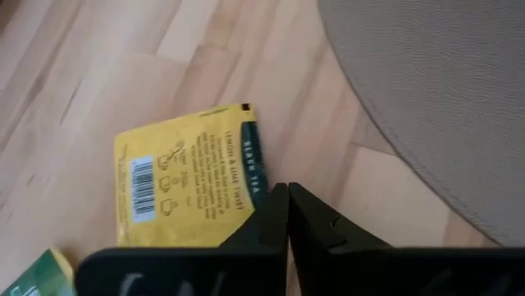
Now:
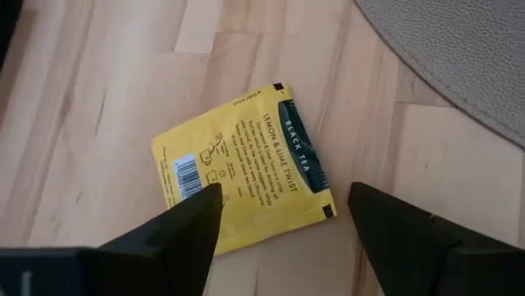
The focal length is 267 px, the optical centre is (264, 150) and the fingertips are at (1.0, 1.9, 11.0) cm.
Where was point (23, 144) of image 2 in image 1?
out of view
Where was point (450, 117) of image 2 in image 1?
[395, 166]
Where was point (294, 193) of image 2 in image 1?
[239, 211]
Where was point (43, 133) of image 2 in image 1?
[8, 109]
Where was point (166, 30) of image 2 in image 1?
[152, 33]
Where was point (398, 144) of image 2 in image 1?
[344, 181]
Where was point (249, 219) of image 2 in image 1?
[191, 229]
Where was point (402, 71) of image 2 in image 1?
[360, 115]
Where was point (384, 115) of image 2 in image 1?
[337, 152]
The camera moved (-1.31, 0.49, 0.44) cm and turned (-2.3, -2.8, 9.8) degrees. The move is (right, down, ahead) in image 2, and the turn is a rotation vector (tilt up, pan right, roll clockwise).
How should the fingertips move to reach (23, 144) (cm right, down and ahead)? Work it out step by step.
In image 1: out of view, so can't triangulate
Depth by eye: about 16.0 cm
Right of the camera: about -14.7 cm
Down from the camera: about -0.4 cm
Offset = (right, down, depth) - fingertips = (-14.7, -0.4, 16.0) - (1.0, 1.9, 11.0) = (-15.7, -2.3, 5.0) cm
Would the fingertips close on that exact spot? no
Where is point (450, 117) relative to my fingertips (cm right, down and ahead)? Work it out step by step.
In image 1: (395, 166)
Lens distortion: small
With the camera's turn undone = (395, 166) rotated by (2.3, 2.8, -9.8) degrees = (411, 131)
Shift in x = 411 - 450 = -39 px
Pixels from centre = 411 - 264 = 147 px
Depth = (focal length * move right - pixels from centre * move ahead) / shift = (267 * (-1.31) - 147 * 0.44) / (-39) = (-349.77 - 64.68) / (-39) = -414.45 / (-39) = 10.6 cm
Right of the camera = (x - centre x) * depth / focal length = (450 - 264) * 10.6 / 267 = 7.4 cm
Down from the camera = (y - centre y) * depth / focal length = (117 - 150) * 10.6 / 267 = -1.3 cm
Offset = (right, down, depth) - fingertips = (7.4, -1.3, 10.6) - (1.0, 1.9, 11.0) = (6.4, -3.2, -0.4) cm
Would the fingertips close on that exact spot? no
